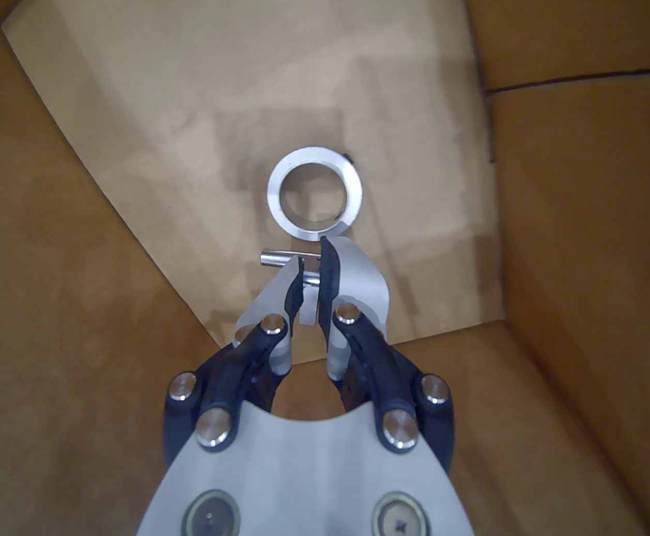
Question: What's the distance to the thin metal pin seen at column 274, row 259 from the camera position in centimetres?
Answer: about 14.2 centimetres

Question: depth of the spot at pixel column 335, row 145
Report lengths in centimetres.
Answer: about 12.5 centimetres

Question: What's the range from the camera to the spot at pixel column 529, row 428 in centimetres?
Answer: about 12.5 centimetres

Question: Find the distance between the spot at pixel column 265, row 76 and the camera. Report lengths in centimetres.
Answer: about 11.1 centimetres

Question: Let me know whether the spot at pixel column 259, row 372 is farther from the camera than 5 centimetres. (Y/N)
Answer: Y

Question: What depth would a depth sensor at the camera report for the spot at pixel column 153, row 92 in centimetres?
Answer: about 11.5 centimetres

